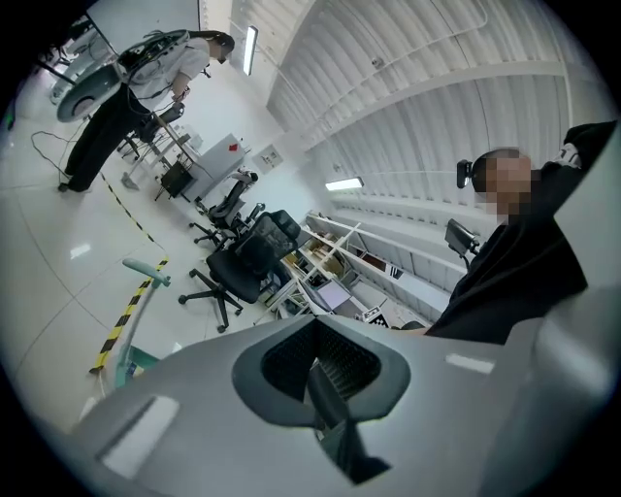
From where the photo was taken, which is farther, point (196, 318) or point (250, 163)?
point (250, 163)

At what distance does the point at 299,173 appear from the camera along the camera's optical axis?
3438mm

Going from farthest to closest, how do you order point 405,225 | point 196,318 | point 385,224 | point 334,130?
1. point 385,224
2. point 405,225
3. point 334,130
4. point 196,318

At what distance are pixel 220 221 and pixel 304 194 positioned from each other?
2.38m

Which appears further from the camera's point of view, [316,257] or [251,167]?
[251,167]

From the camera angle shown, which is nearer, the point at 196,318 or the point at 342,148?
the point at 196,318

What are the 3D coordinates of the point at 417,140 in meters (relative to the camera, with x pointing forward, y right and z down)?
(1.364, 1.336, -1.362)

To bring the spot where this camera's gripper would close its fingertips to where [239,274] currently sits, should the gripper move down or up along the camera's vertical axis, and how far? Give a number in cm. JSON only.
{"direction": "down", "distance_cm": 17.4}

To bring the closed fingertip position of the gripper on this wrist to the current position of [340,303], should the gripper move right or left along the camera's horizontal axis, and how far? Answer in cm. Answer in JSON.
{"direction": "right", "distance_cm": 25.0}

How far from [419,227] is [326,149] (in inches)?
97.82

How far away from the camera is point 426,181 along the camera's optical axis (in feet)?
5.58

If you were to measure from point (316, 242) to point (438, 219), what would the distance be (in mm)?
2215

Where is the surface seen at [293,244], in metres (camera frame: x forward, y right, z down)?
(1.582, -0.202, -0.038)

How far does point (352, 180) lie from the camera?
7.789 ft

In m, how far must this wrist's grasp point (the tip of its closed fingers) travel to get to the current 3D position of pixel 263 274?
1.44

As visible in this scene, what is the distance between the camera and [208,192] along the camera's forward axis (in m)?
2.65

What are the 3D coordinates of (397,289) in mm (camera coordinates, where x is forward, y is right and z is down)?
(1495, 968, 480)

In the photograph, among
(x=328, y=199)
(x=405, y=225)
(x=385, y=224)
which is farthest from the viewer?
(x=328, y=199)

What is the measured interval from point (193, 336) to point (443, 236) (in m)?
3.18

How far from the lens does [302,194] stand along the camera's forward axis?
12.040 feet

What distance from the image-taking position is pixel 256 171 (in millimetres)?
2979

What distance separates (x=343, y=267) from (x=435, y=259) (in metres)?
1.48

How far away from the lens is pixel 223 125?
2333 mm

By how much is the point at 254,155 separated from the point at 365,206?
9.365 ft

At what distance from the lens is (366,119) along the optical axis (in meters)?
1.68

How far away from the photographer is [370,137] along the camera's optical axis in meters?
1.89

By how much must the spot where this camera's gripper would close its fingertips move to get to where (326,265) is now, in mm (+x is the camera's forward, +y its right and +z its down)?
(2252, 227, 239)
